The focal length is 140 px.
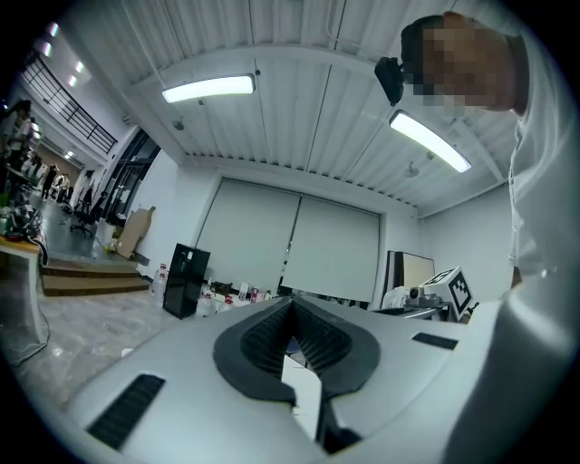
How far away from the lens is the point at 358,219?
9.079 feet

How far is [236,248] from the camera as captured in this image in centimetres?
250.4

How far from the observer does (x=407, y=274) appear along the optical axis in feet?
6.47

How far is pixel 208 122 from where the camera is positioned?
170.3 centimetres

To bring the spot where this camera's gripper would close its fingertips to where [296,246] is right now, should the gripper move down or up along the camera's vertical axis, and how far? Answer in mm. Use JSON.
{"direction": "down", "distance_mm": 239}

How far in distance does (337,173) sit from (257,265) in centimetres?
229.7

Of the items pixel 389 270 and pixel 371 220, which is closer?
pixel 389 270

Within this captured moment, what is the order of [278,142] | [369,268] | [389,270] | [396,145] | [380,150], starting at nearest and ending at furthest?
[396,145]
[380,150]
[278,142]
[389,270]
[369,268]

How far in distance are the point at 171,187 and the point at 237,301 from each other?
2977mm

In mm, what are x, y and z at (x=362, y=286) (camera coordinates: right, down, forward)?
(1413, 1122, 2442)

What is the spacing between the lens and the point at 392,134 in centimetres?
130.2

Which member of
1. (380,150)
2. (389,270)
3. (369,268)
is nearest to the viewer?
(380,150)

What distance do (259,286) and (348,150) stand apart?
275.1 centimetres

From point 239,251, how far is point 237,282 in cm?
58.3

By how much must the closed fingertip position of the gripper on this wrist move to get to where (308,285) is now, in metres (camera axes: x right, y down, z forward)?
(0.316, 0.964, 2.335)

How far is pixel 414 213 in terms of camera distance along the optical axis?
2.58m

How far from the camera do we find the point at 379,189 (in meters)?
2.49

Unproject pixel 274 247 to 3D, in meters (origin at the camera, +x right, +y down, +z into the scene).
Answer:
(-0.325, 0.324, 2.564)

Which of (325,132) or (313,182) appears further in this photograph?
(313,182)

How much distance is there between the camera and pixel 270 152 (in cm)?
226.6

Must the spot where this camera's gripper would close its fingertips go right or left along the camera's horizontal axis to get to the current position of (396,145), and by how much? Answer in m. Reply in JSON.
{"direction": "right", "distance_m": 1.446}

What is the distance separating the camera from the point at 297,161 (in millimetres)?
2363

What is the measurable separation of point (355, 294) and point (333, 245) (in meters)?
1.09

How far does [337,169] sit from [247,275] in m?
2.57

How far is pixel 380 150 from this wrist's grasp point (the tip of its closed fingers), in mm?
2342

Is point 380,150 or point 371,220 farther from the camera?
point 371,220

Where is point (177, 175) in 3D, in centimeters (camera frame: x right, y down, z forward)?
(-276.6, -134.9, 261.3)
